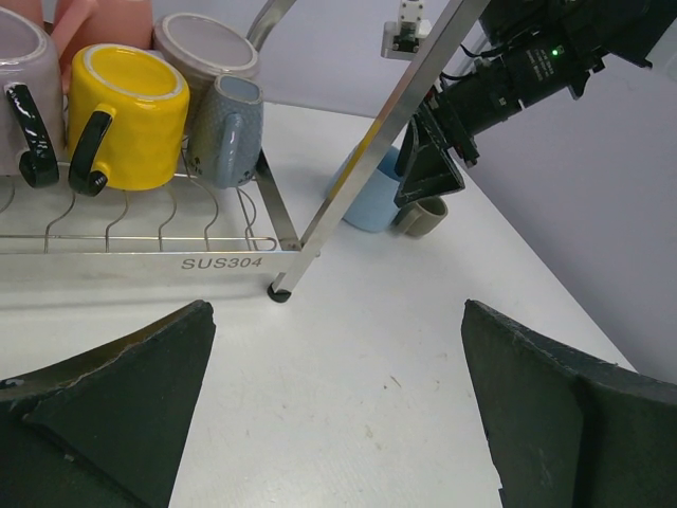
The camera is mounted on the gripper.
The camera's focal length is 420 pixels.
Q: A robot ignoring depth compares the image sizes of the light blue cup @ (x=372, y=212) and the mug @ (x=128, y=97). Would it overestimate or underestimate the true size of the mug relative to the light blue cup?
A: Overestimate.
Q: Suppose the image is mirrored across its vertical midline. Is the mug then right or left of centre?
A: Right.
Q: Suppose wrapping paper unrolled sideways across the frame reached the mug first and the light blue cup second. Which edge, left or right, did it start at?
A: Left.
